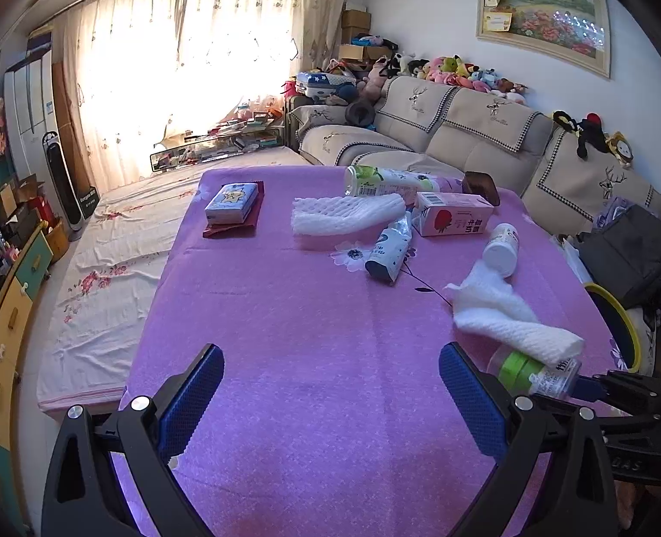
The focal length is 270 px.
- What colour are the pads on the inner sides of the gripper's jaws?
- The pads on the gripper's jaws are dark blue.
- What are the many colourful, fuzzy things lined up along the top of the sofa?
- They are stuffed toys.
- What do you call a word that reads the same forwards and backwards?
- A palindrome
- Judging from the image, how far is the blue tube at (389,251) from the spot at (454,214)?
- approximately 130 mm
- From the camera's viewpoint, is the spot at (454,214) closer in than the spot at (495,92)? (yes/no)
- yes
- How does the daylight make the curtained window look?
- Very bright and overexposed
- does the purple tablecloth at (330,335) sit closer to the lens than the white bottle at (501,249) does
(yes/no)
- yes
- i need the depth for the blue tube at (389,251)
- approximately 272 mm
